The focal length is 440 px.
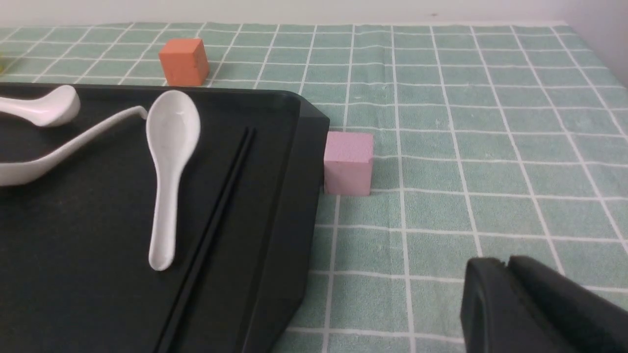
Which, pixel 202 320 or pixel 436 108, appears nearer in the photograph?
pixel 202 320

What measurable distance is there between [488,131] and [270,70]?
22.5 cm

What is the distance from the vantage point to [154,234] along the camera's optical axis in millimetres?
286

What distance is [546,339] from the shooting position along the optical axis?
0.08m

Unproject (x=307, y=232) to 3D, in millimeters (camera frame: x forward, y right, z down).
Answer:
(265, -4, 31)

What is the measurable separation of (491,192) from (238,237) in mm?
183

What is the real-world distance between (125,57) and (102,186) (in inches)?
8.66

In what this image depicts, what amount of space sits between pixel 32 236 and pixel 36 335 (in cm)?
8.0

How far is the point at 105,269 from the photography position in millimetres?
275

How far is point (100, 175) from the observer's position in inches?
13.44

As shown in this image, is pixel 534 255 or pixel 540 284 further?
pixel 534 255

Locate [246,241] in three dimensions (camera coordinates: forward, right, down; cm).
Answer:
(29.0, -4.4, 4.0)

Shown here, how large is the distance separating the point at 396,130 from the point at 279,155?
105mm

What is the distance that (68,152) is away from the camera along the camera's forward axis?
35.2cm

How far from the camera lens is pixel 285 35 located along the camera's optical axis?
534mm

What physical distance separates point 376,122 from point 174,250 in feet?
0.67

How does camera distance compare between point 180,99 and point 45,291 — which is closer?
point 45,291

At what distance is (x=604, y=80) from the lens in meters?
0.44

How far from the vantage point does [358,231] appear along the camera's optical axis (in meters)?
0.30

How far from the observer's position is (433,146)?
366 mm

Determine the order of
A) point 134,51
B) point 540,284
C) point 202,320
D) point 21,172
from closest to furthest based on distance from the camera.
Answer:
point 540,284 < point 202,320 < point 21,172 < point 134,51

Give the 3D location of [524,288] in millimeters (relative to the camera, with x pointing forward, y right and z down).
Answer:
(101, 48, 24)

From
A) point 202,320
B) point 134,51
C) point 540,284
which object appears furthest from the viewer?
point 134,51
